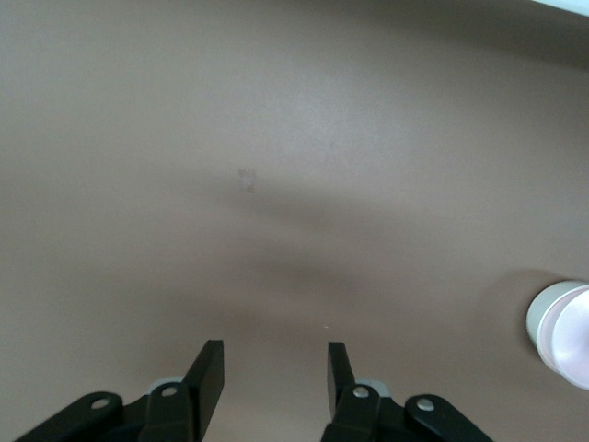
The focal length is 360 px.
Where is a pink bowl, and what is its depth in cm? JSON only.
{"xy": [572, 338], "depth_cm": 42.5}
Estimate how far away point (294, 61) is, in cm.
41.4
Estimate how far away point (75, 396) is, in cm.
51.4
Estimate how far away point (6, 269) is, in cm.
48.4
